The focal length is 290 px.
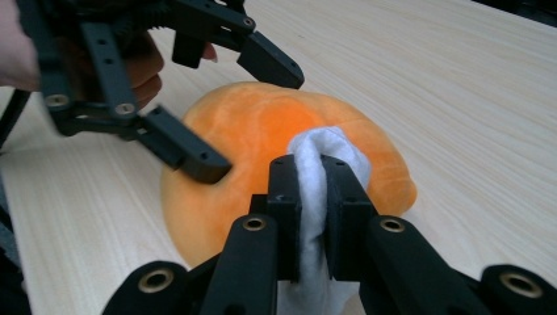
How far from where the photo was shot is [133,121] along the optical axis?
0.115 metres

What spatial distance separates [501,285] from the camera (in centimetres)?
5.2

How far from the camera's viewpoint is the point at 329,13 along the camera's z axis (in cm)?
41.2

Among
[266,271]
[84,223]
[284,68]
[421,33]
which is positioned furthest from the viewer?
[421,33]

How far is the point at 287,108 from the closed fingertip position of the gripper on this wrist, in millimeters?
29

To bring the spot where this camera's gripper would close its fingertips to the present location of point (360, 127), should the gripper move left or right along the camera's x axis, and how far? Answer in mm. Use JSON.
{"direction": "right", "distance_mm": 28}

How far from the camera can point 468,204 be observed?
0.695 feet

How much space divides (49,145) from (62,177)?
49 mm

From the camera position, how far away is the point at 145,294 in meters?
0.052

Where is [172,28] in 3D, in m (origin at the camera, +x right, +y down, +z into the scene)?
(-0.059, -0.072, 0.159)

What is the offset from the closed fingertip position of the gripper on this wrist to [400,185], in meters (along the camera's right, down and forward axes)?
(0.045, 0.006, 0.014)

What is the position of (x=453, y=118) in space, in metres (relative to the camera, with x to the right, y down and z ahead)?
(0.166, -0.036, 0.268)

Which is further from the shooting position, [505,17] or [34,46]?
[505,17]

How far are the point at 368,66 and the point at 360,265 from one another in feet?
0.974

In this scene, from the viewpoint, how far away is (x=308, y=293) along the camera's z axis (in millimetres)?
82

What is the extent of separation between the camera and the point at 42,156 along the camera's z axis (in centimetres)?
25.7

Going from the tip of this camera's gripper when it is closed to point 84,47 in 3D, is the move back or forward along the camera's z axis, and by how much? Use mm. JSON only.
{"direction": "forward", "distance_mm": 21}

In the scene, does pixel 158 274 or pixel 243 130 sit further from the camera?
pixel 243 130

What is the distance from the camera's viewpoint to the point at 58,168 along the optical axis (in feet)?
0.812

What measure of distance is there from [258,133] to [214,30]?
84mm

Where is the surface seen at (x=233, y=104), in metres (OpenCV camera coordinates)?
(-0.020, -0.024, 0.130)

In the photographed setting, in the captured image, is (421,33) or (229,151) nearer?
(229,151)

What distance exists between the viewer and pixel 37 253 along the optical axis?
20.0cm

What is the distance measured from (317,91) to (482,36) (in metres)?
0.241

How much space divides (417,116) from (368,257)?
24.1 centimetres

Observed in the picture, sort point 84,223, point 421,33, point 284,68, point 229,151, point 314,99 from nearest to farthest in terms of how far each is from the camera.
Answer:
point 229,151 < point 314,99 < point 284,68 < point 84,223 < point 421,33

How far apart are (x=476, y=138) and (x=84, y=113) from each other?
28.9 cm
